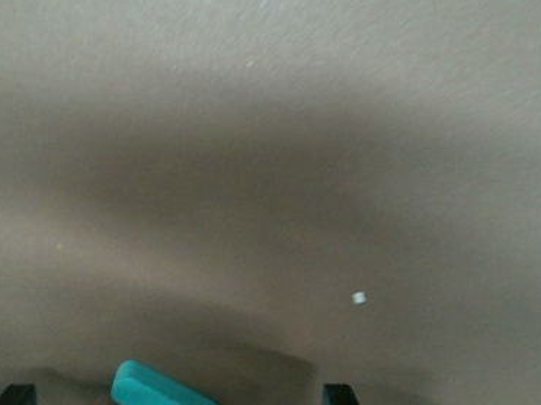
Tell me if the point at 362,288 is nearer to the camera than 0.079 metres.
No.

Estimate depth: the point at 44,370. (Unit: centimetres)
Approximately 15.4 centimetres.

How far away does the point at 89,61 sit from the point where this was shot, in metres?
Approximately 0.132 metres.

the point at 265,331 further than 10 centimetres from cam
Yes.

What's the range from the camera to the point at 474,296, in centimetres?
Approximately 15.6 centimetres.

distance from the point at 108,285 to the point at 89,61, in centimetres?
Approximately 5.9 centimetres.

